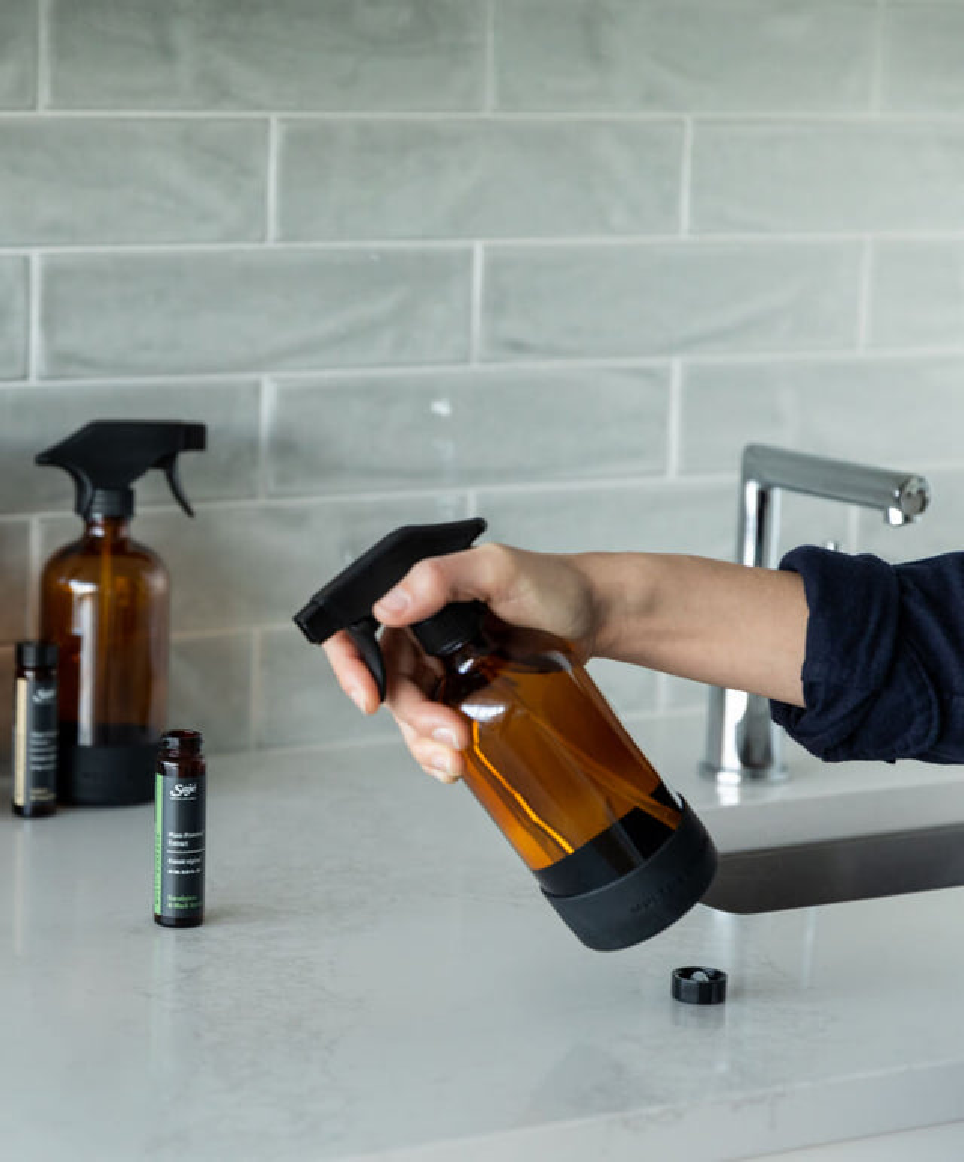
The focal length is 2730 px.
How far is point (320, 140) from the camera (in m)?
1.540
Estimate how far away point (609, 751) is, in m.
1.185
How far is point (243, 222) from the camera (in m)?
1.529
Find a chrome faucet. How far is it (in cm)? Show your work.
Pixel: (756, 544)
Endpoints: (720, 782), (832, 460)
Size in pixels = sqrt((832 - 720)^2 + (782 - 460)^2) = 341 px
Actual size: about 19.4 cm
Depth = focal length * actual size / size in pixels = 2730 * 19.4 / 341 = 155.3 cm
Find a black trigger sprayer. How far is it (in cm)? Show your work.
Pixel: (539, 751)
Endpoints: (371, 549), (678, 917)
Size in pixels = sqrt((678 - 371)^2 + (917 - 549)^2) = 479 px
Actual size: about 20.6 cm
Depth = focal length * actual size / size in pixels = 2730 * 20.6 / 479 = 117.4 cm
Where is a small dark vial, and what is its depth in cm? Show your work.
Pixel: (179, 831)
Endpoints: (178, 927), (181, 731)
Size in pixels = sqrt((181 - 178)^2 + (927 - 731)^2) = 196 px
Actual size: about 9.2 cm
Depth = focal length * actual size / size in pixels = 2730 * 9.2 / 196 = 128.1 cm
